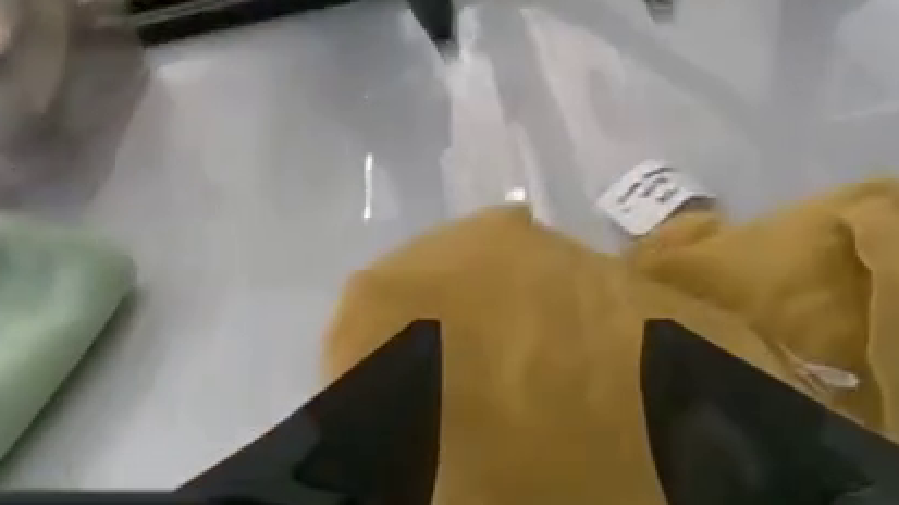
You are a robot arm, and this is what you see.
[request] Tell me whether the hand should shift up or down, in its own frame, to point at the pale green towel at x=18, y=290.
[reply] Move down.
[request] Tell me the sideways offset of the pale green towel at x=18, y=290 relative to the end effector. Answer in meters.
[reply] Roughly 0.214 meters left.
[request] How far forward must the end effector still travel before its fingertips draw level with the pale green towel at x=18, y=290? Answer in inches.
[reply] Approx. 7.1 inches.
